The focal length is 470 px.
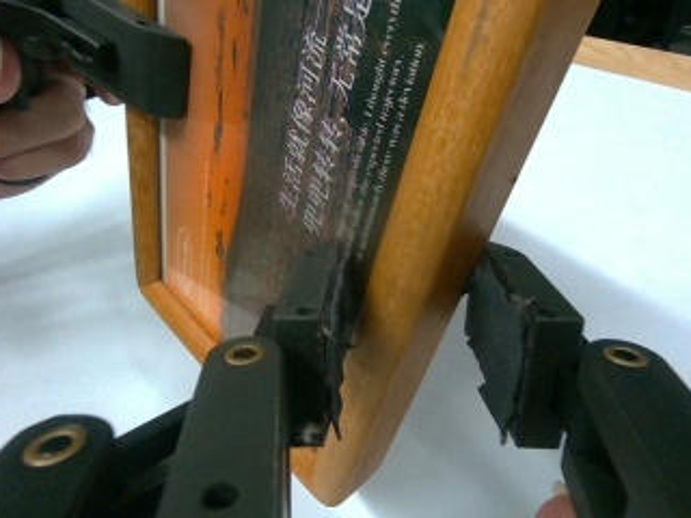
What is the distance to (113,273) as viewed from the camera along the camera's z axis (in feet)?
0.99

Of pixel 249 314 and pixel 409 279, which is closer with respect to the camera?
pixel 409 279

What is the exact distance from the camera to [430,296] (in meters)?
0.09

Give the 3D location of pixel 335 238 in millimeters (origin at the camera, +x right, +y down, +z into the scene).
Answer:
(-2, -4, 100)

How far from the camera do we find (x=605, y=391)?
2.35 inches

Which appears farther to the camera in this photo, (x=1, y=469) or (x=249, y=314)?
(x=249, y=314)

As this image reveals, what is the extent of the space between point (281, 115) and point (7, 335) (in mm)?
267

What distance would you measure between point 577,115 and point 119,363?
1.065ft

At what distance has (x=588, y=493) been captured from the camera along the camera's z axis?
0.203 feet

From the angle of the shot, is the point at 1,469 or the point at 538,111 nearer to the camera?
the point at 1,469

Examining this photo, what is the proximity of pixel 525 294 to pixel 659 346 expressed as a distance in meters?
0.16

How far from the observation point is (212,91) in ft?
0.44

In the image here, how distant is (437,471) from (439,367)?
0.147 ft

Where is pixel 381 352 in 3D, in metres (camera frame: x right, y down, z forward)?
(0.007, 0.019, 0.095)

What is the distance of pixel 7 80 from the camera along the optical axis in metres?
0.16

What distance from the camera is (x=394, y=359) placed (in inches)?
3.67

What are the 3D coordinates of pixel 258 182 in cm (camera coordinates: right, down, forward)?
(-2.3, -2.1, 12.8)

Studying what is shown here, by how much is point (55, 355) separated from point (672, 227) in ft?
1.10

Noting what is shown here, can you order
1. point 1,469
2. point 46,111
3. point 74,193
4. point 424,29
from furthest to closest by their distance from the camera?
point 74,193
point 46,111
point 424,29
point 1,469

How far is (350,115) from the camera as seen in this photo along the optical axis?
0.294 feet

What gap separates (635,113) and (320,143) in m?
0.30

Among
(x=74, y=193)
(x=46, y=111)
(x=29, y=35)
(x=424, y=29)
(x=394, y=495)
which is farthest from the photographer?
(x=74, y=193)

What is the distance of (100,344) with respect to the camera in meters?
0.26
